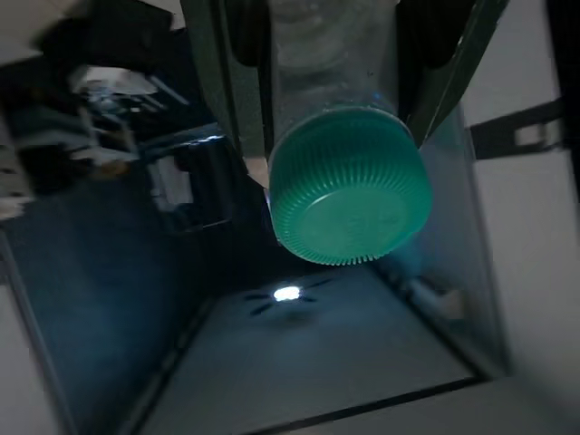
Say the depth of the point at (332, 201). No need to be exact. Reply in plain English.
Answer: Roughly 7 cm.
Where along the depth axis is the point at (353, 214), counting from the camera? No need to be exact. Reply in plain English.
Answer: It's 7 cm away.
